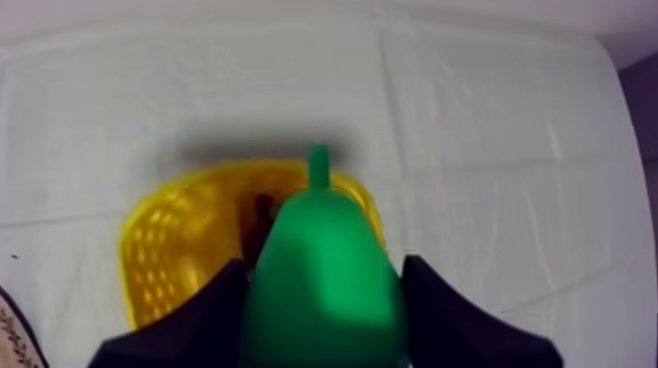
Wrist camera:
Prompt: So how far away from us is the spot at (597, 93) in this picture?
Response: 50.0 centimeters

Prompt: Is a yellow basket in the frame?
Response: Yes

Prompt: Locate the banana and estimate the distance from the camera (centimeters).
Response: Not visible

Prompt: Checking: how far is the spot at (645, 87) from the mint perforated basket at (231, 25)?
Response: Mint perforated basket not found

